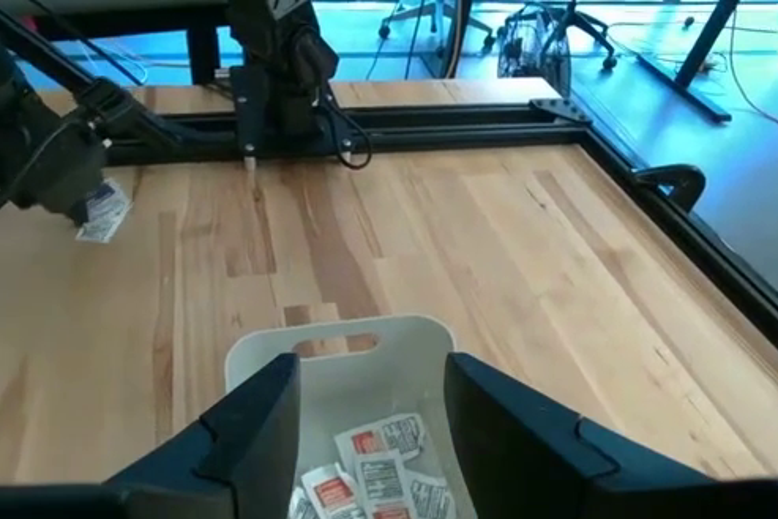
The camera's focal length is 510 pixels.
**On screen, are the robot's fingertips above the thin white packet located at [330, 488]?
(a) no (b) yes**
b

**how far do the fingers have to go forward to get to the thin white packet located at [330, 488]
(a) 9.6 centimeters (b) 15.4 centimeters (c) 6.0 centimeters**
b

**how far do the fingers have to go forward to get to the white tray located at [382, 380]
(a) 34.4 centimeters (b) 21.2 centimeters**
b

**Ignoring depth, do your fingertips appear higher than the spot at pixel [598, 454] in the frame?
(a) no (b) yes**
b

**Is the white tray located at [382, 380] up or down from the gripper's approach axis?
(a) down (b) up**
a

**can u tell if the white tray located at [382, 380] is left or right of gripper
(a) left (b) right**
b

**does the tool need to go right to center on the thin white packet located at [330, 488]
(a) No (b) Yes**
a

